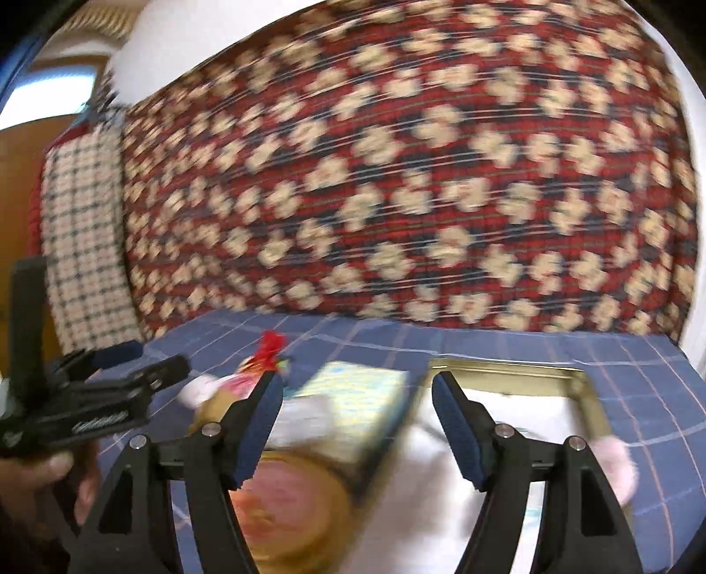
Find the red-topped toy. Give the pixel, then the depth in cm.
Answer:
(269,348), 33.1 cm

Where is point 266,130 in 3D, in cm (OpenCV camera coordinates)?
(-18.9, -36.6, 46.3)

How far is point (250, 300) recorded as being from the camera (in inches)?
25.80

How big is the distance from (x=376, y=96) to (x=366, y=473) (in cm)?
53.5

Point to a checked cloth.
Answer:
(84, 238)

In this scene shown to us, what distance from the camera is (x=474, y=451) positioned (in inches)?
2.67

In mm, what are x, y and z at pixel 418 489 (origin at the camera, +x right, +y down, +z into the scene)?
(52, 157, 187)

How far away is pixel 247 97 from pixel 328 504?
0.717m

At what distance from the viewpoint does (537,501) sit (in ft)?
0.469

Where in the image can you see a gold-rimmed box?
[587,389]

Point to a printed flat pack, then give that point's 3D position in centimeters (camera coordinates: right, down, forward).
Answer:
[353, 392], at (-0.3, 8.5, 25.2)

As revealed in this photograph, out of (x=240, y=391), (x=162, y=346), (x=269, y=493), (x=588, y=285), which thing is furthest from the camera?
(x=162, y=346)

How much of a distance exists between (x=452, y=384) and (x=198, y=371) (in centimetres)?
43.4

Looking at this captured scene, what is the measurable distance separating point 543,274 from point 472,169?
8.84 inches

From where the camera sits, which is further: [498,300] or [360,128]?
[498,300]

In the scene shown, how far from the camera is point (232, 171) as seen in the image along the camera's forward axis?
51.0 cm

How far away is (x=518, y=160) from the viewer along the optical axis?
0.342 m

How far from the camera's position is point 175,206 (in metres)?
0.608

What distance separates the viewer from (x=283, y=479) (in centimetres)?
16.1

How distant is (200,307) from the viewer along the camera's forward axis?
0.757m

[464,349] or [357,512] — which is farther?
[464,349]
